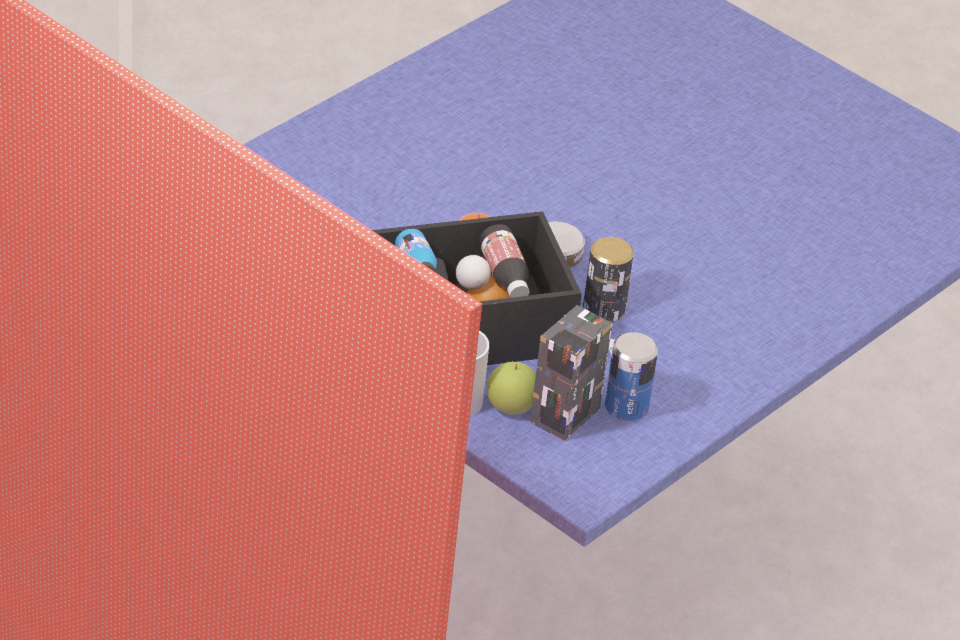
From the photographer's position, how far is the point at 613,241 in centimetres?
451.5

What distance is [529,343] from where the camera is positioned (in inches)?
175.34

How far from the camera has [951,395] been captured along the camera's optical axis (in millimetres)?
5699

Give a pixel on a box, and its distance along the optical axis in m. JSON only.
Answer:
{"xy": [570, 372], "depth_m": 4.261}

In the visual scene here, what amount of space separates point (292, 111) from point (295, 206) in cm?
245.9

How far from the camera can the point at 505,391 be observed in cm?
433.2

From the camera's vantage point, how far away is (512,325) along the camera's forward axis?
4420 millimetres

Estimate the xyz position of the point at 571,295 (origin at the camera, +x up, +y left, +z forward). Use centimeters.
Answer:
(3.6, -13.6, 441.4)

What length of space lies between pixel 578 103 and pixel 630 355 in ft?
2.606

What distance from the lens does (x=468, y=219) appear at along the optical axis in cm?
453.1

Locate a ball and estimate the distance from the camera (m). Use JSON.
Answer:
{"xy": [473, 272], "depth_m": 4.447}

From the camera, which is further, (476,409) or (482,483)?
(482,483)

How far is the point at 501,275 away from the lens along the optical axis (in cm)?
445.0

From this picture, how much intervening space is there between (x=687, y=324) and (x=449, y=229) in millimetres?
395

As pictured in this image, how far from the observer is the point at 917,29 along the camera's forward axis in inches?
261.86

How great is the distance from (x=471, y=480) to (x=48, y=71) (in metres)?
1.601

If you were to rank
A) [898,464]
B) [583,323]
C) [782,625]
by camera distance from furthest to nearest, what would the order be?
[898,464] → [782,625] → [583,323]

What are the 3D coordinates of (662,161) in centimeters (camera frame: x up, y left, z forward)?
(26.0, -29.9, 488.6)

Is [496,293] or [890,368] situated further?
[890,368]
